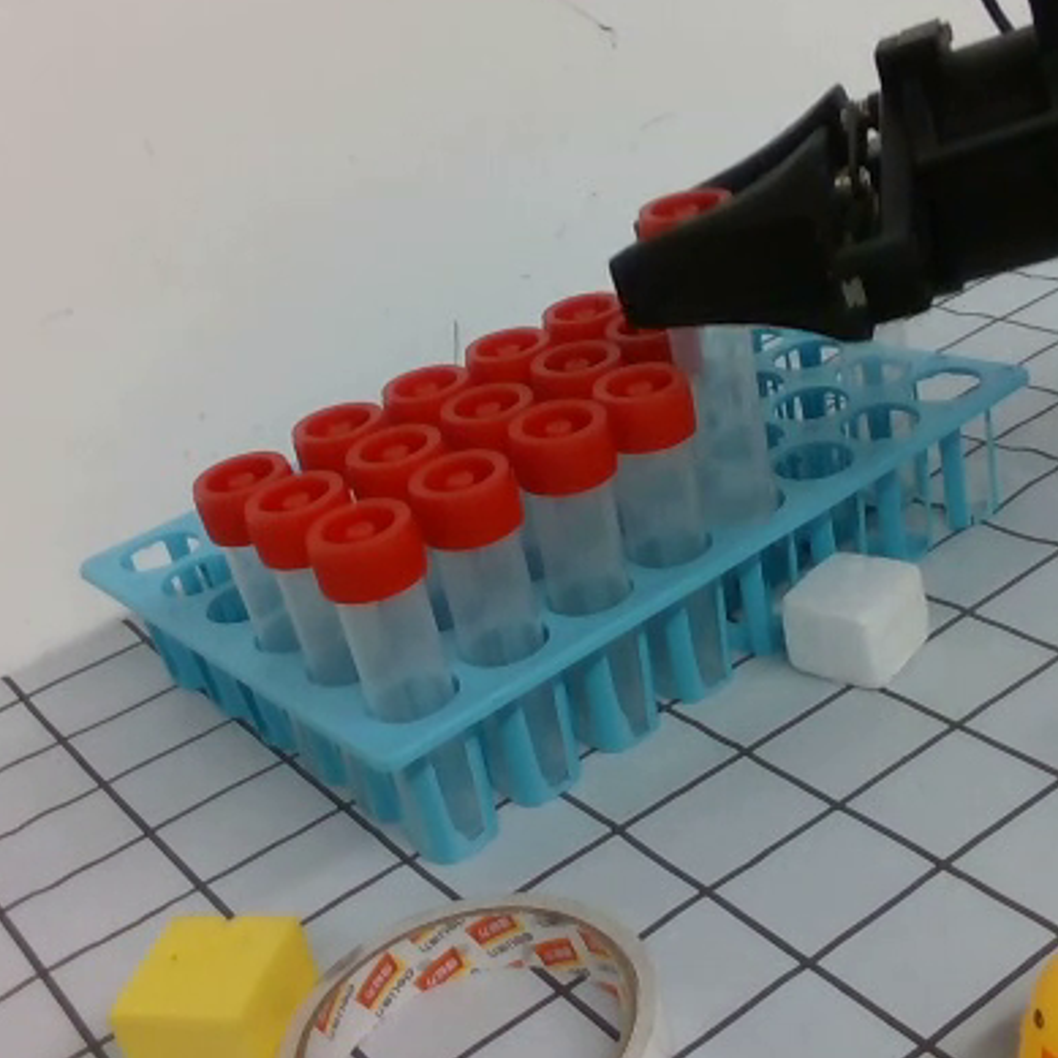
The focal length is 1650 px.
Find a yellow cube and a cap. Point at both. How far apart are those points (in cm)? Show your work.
Yellow cube: pixel (208, 1004), depth ≈ 37.7 cm
Cap: pixel (224, 485), depth ≈ 47.1 cm
Difference across the image ≈ 12.5 cm
Depth difference = 47.1 − 37.7 = 9.4 cm
Straight-line distance = √(difference across the image² + depth difference²) = √(12.5² + 9.4²) = 15.6 cm
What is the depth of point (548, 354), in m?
0.491
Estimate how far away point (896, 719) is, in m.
0.490
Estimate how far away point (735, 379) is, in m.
0.482
